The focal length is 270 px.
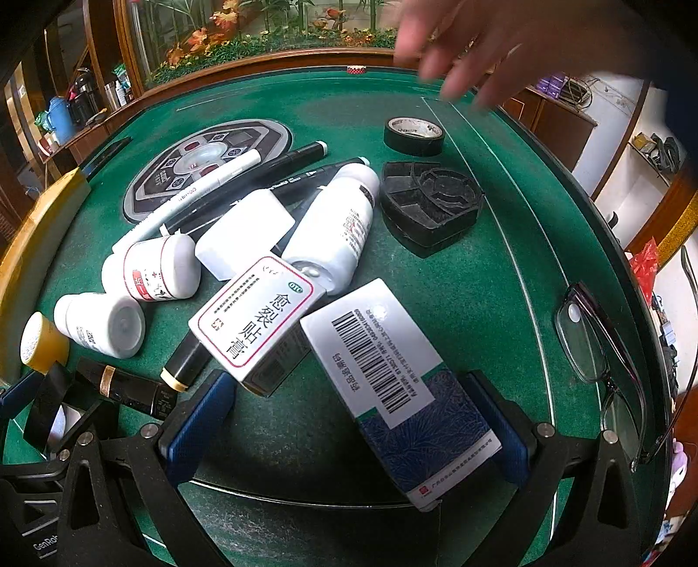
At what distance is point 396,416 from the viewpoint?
0.245 ft

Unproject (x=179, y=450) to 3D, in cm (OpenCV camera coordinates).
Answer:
(-5.3, 4.9, 6.1)

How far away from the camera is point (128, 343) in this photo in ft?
0.348

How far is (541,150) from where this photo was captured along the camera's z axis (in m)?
0.238

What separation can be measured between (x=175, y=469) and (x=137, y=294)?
98 mm

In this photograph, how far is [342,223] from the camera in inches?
4.73

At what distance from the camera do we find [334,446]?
9.9 centimetres

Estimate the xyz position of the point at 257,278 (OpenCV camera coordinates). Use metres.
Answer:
(-0.035, -0.006, 0.100)

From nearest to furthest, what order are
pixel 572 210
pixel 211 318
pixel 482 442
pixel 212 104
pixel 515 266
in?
pixel 482 442 < pixel 211 318 < pixel 515 266 < pixel 572 210 < pixel 212 104

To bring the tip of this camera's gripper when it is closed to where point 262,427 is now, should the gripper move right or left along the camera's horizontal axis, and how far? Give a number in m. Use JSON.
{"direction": "left", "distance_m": 0.038}

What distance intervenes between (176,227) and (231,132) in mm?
178

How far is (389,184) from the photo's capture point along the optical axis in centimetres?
14.7

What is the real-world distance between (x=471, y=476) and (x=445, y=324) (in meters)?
0.076

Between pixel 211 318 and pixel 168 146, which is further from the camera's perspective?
pixel 168 146

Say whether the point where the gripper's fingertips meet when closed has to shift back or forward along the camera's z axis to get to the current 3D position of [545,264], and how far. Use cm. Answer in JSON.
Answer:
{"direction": "forward", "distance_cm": 2.1}

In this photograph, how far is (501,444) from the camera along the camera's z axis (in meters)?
0.069

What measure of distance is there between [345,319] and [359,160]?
140mm

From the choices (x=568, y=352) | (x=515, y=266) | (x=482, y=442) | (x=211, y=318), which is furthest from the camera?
(x=515, y=266)

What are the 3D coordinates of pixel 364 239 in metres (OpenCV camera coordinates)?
(0.008, -0.026, 0.129)

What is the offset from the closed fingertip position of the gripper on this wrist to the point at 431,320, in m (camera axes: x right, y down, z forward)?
(0.041, -0.023, 0.001)

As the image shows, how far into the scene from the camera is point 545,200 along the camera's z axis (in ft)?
0.629

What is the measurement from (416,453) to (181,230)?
0.179 metres

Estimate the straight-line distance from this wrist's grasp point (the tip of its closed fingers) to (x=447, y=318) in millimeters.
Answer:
55

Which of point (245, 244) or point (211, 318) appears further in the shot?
point (245, 244)

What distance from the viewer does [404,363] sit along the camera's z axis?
8.3 centimetres

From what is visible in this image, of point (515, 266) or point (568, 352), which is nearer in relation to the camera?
point (568, 352)

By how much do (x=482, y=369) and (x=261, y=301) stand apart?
0.106 meters
